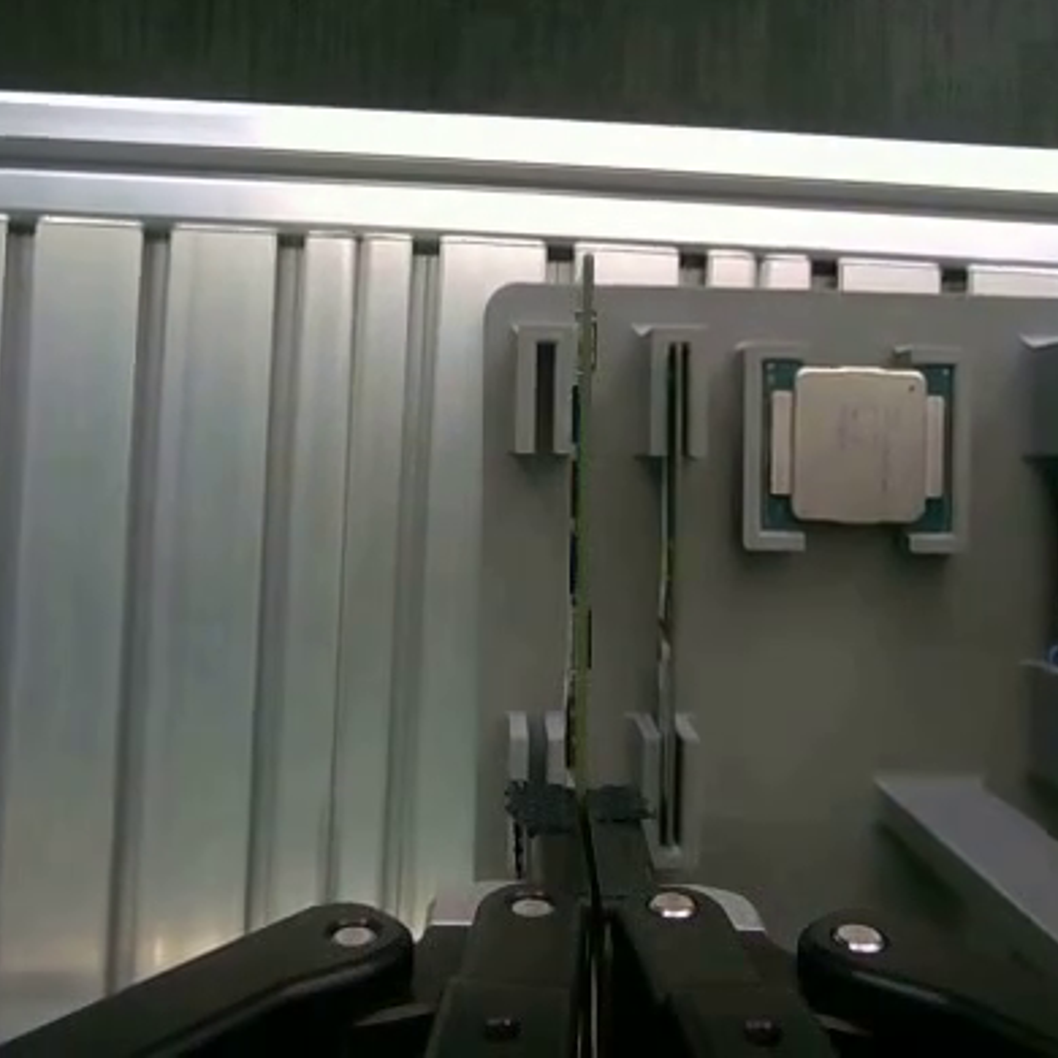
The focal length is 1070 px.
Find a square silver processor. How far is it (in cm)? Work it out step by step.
Pixel: (861, 419)
Edge pixels: (864, 523), (868, 371)
Size in the image = sqrt((868 - 864)**2 + (523 - 371)**2) = 152 px
Actual size ~ 4.3 cm
Distance from the camera = focal length * actual size / size in the image = 1070 * 4.3 / 152 = 30.3 cm
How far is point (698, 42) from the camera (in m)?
1.165
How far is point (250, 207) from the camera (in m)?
0.315
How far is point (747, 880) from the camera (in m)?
0.306
